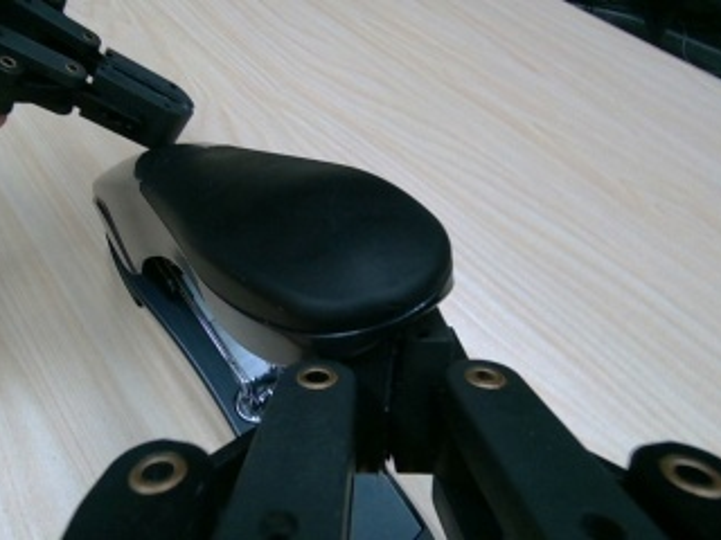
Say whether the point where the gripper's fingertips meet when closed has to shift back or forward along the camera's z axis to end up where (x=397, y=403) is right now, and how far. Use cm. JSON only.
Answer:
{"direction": "back", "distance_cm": 3.1}

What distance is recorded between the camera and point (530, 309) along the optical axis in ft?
0.904

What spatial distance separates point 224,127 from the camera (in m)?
0.337

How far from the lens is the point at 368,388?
83 millimetres

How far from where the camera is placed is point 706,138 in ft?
1.224

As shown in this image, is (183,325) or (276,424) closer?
(276,424)

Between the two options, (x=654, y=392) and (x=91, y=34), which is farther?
(x=654, y=392)

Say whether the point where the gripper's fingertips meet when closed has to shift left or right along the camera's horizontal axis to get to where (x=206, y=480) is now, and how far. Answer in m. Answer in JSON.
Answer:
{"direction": "left", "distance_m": 0.020}

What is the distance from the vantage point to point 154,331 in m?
0.246

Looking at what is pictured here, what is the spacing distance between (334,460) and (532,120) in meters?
0.362

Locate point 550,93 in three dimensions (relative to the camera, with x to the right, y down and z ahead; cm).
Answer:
(14.7, -13.7, 38.9)

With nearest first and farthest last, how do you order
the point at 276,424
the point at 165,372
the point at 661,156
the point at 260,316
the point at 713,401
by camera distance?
1. the point at 276,424
2. the point at 260,316
3. the point at 165,372
4. the point at 713,401
5. the point at 661,156

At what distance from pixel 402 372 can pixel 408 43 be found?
39.0 cm

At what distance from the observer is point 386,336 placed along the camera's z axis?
8.6cm

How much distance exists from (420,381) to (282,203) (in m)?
0.049

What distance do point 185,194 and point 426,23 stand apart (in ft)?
1.234

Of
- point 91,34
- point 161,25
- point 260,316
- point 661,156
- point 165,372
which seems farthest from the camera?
point 161,25

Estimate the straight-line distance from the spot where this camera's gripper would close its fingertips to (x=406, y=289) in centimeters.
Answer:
2.8

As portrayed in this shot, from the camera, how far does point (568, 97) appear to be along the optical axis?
38.7cm

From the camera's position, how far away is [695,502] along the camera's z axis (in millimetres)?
55

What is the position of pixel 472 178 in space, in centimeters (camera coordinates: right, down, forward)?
(7.3, -6.0, 32.8)

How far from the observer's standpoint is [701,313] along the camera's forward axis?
284 mm

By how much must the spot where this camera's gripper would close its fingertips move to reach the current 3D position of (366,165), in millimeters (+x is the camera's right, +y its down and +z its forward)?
(2, -76, 214)

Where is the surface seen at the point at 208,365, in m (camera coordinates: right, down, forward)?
(-0.072, 0.045, 0.227)

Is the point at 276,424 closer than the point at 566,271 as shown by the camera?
Yes

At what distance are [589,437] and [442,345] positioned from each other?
0.194m

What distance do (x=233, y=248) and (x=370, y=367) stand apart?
3.5 centimetres
